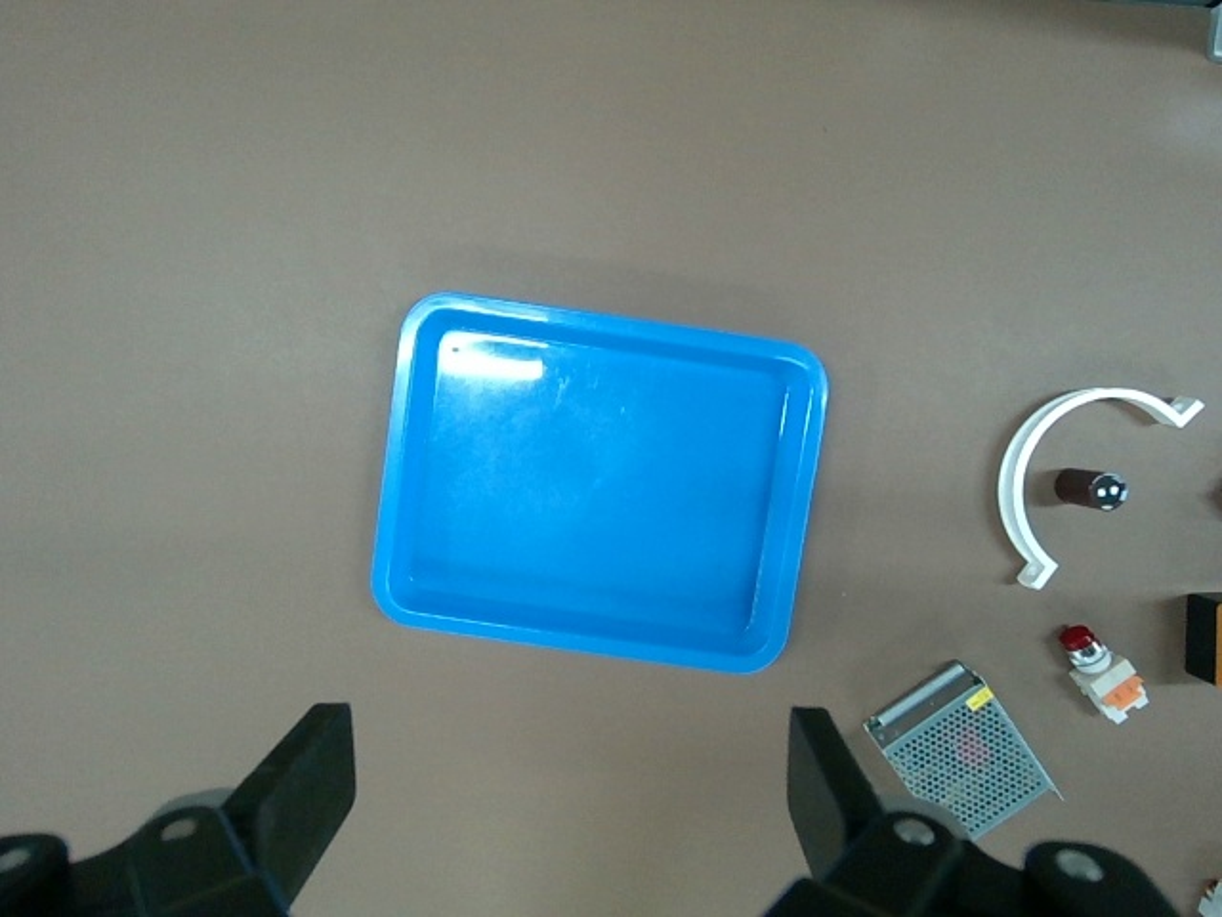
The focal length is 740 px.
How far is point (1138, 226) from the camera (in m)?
0.599
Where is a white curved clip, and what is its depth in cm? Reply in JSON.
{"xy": [1173, 411], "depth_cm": 57.9}
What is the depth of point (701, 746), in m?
0.628
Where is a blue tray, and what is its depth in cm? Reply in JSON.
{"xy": [600, 478], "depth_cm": 60.7}
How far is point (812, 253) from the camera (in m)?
0.597
